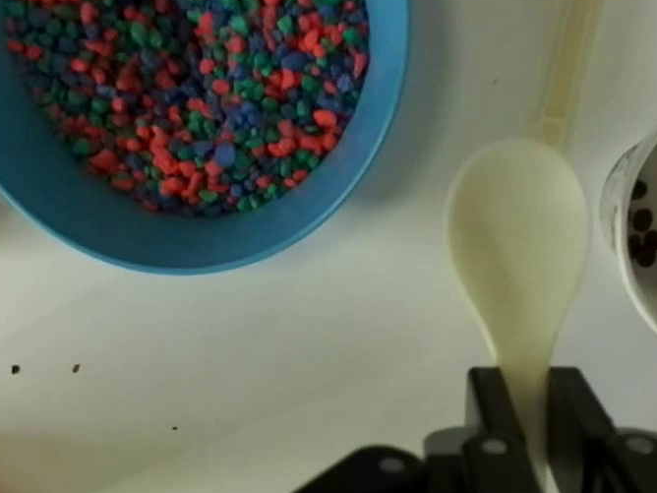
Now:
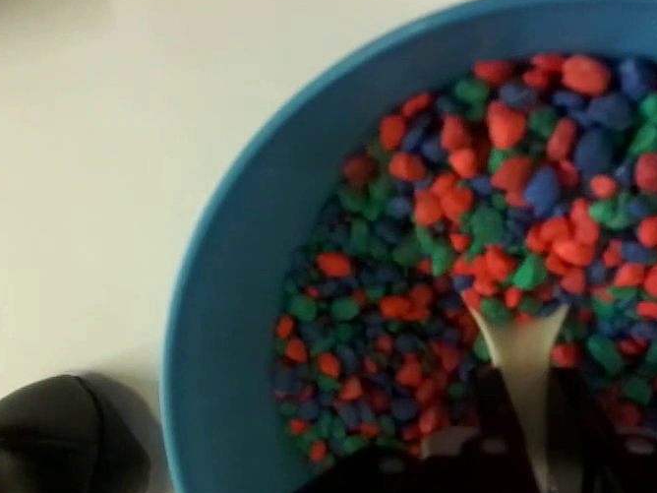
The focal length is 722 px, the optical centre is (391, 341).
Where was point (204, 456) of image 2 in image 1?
out of view
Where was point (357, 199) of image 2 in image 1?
out of view
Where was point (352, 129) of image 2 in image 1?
out of view
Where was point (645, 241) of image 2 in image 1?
out of view
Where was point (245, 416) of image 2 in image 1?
out of view
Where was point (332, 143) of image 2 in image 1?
out of view
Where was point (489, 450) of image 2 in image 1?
on the gripper
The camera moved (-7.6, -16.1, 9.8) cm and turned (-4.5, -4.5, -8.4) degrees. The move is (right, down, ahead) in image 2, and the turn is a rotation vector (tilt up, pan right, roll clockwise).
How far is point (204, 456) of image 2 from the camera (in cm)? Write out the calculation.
Same point in image 1: out of view, so can't triangulate
Depth ≈ 17.0 cm
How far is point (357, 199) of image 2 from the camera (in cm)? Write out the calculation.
Same point in image 1: out of view, so can't triangulate
Depth ≈ 16.9 cm
